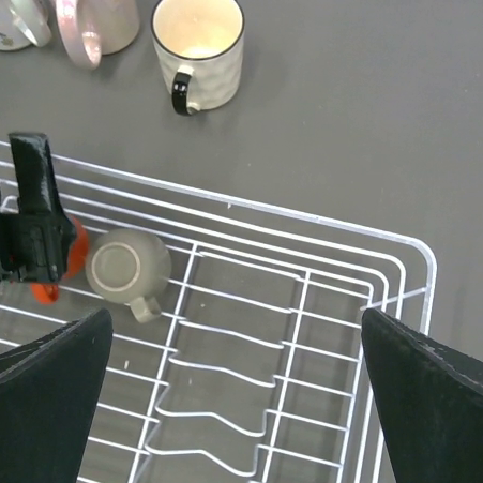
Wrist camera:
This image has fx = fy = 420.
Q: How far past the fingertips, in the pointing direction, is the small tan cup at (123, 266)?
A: 13.1 centimetres.
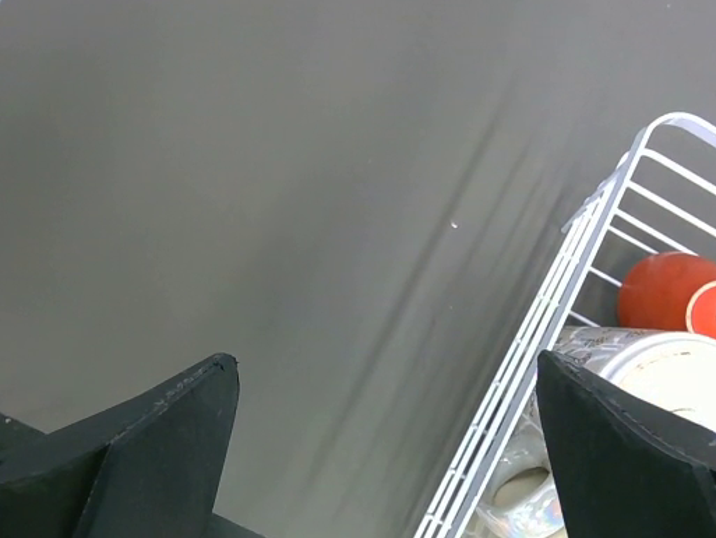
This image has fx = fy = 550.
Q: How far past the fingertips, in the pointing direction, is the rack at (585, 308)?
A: 14.3 centimetres.
